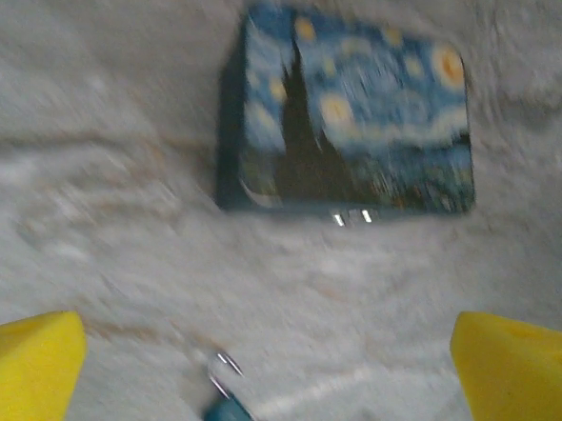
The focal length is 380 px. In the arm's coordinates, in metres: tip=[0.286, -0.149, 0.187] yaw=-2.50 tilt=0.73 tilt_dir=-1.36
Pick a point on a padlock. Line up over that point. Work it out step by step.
Padlock: at (226, 401)
Spot straight below the gripper: (178, 294)
Offset right in the image ~ 0.034 m
Offset up in the image ~ -0.072 m
Image right, in the arm's axes = (cos(yaw), sin(yaw)) = (cos(-2.50), sin(-2.50)) = (-0.801, -0.598)
Image up, in the arm's axes = (-sin(yaw), cos(yaw)) = (0.598, -0.801)
Move = offset right * image right + offset up * image up = 0.034 * (-0.801, -0.598) + (-0.072) * (0.598, -0.801) = (-0.070, 0.037) m
Target = tip + move = (0.286, -0.149) + (-0.070, 0.037) = (0.216, -0.112) m
Length of the move = sqrt((-0.070)**2 + 0.037**2) = 0.079 m
Lined up before the move (within 0.02 m)? 0.079 >= 0.02, so no
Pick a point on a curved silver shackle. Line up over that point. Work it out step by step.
Curved silver shackle: at (222, 358)
Spot straight below the gripper: (178, 294)
Offset right in the image ~ 0.032 m
Offset up in the image ~ -0.044 m
Image right, in the arm's axes = (cos(yaw), sin(yaw)) = (cos(-2.50), sin(-2.50)) = (-0.801, -0.598)
Image up, in the arm's axes = (-sin(yaw), cos(yaw)) = (0.598, -0.801)
Move = offset right * image right + offset up * image up = 0.032 * (-0.801, -0.598) + (-0.044) * (0.598, -0.801) = (-0.052, 0.016) m
Target = tip + move = (0.286, -0.149) + (-0.052, 0.016) = (0.234, -0.133) m
Length of the move = sqrt((-0.052)**2 + 0.016**2) = 0.054 m
Lined up before the move (within 0.02 m)? 0.054 >= 0.02, so no
